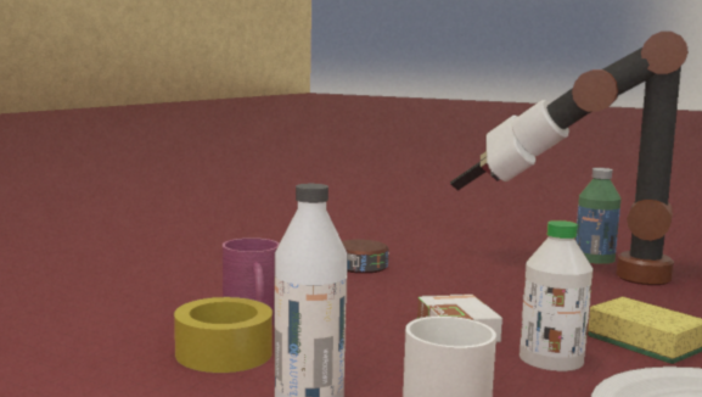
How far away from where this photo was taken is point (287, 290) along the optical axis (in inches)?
27.94

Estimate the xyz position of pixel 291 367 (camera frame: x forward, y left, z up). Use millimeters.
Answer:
(721, 56, -157)

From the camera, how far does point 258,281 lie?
899 mm

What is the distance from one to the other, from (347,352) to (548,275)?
234 mm

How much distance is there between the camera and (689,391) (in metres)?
0.791

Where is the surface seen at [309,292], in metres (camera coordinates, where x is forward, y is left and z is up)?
(0.703, 0.038, -0.085)

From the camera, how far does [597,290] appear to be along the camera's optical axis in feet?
3.763

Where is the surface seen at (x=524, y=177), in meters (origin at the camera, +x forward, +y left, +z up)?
(2.179, -0.474, 0.057)

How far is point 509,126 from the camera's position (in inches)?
48.73

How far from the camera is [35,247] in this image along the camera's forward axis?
1.292 meters

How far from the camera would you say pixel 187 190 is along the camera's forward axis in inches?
73.22

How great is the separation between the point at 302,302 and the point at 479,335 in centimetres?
17.6

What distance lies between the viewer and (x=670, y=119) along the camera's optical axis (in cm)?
115.0

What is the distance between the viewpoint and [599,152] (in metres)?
2.752
